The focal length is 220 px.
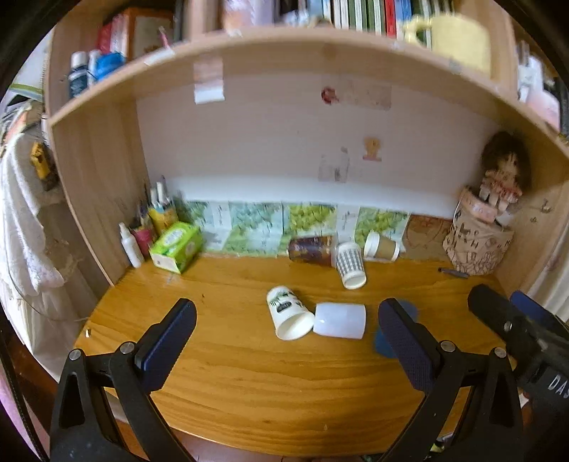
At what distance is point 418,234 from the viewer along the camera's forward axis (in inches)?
22.27

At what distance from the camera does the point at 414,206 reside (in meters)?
0.520

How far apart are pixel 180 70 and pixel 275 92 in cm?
24.8

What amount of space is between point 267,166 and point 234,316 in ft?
1.162

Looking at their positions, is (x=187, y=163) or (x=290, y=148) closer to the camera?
(x=290, y=148)

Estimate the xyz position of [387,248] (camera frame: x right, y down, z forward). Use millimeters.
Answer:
(250, 27, 493)

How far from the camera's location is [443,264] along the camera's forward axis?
0.500 m

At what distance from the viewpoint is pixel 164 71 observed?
357 mm

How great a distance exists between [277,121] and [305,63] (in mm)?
155

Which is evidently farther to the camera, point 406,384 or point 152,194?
point 152,194

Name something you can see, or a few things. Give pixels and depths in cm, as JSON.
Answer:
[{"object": "green tissue box", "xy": [176, 246], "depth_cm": 47.2}, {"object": "white printed paper cup", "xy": [289, 313], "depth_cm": 32.9}, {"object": "wooden desk", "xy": [249, 373], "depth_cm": 30.0}, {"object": "plain white cup", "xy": [340, 321], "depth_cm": 33.2}]

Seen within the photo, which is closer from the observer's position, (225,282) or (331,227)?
(225,282)

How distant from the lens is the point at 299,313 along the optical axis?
0.325 metres

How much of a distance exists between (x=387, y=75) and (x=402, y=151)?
0.189 metres

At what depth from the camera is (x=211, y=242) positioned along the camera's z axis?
587 millimetres

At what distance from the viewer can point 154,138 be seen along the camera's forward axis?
0.484 m

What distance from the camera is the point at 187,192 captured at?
580mm

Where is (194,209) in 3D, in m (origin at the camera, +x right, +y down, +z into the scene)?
(-0.270, -0.083, 0.611)
